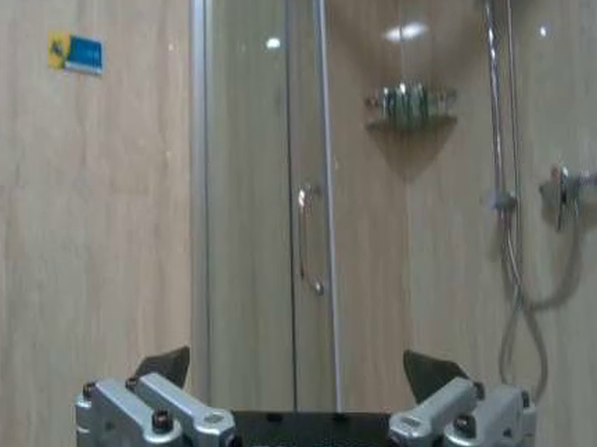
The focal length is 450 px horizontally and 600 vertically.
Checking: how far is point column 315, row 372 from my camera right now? 832 mm
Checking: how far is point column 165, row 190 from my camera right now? 1106 mm
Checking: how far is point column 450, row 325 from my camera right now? 1467 mm
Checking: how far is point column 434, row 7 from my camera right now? 1541 mm
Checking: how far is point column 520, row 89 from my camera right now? 1341 mm
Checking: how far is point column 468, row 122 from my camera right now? 1446 mm
